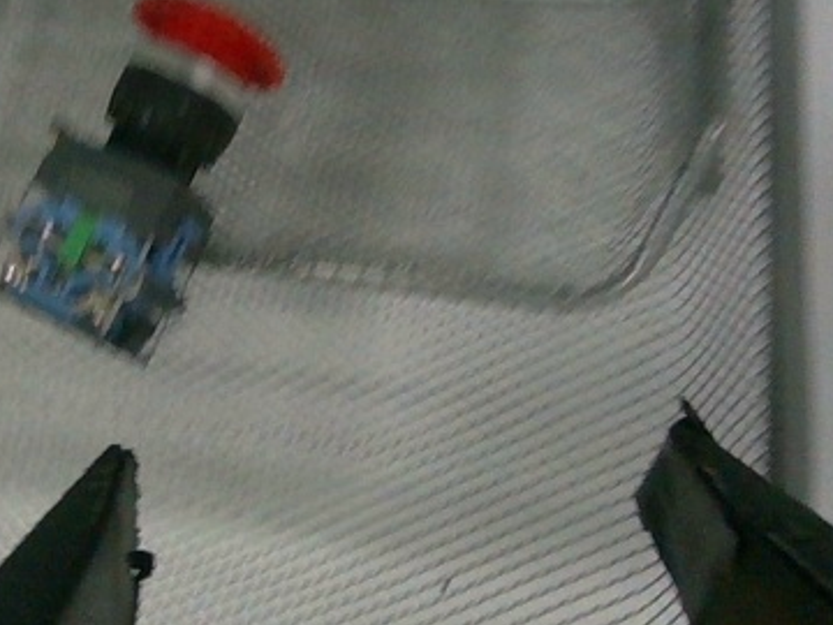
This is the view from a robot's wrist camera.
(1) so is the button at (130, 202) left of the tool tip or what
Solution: Yes.
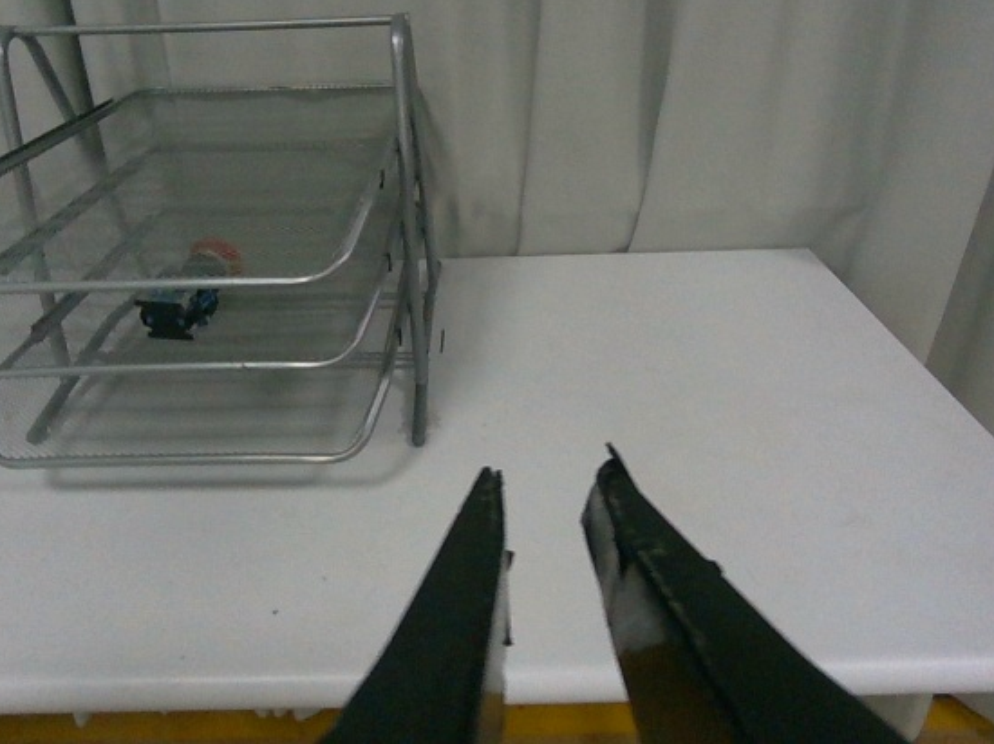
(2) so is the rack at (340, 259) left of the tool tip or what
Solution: Yes.
